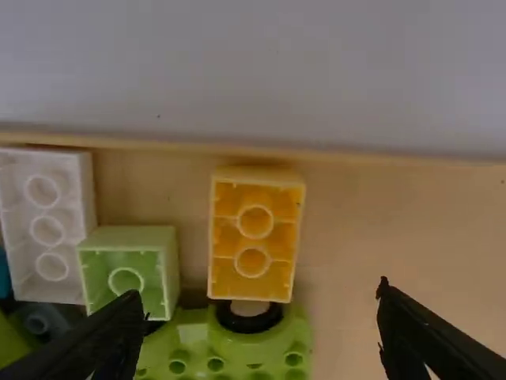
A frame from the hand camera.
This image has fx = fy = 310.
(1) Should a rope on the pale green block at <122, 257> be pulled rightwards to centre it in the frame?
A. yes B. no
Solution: A
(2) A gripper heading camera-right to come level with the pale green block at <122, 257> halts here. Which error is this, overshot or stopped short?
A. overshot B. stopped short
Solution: A
